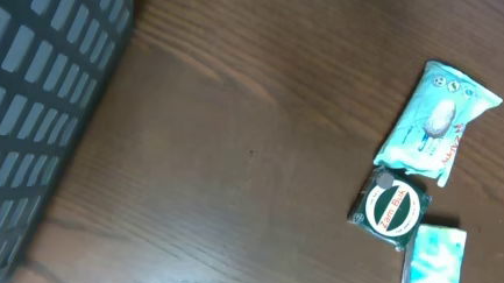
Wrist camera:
Q1. How wide should I open the fingers to get around the green packet at column 389, row 207?
A1. 2.6 inches

